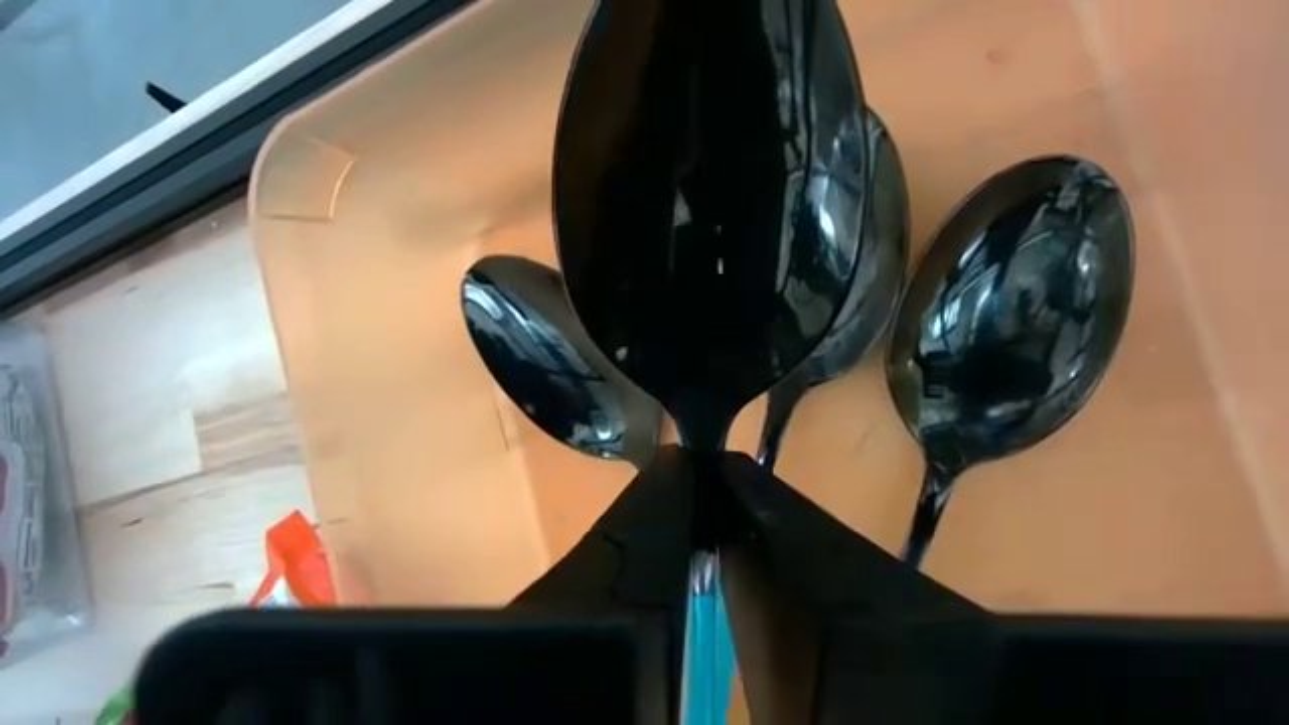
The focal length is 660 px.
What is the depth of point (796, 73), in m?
0.08
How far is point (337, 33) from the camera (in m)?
0.21
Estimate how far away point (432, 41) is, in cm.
13.0
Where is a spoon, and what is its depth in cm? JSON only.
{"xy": [1014, 309], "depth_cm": 12.3}
